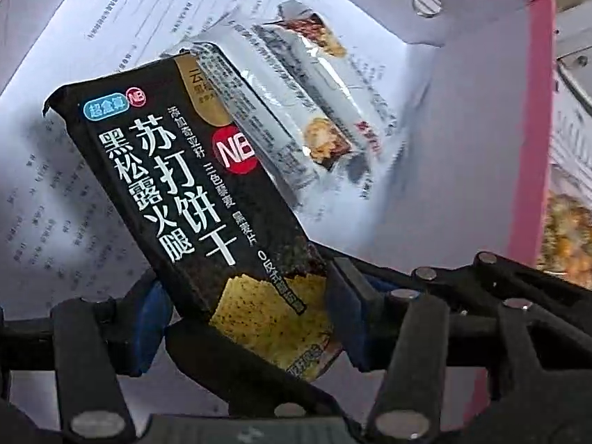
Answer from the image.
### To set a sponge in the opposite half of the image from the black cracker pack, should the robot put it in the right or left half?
right

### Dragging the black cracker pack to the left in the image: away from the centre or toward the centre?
away from the centre

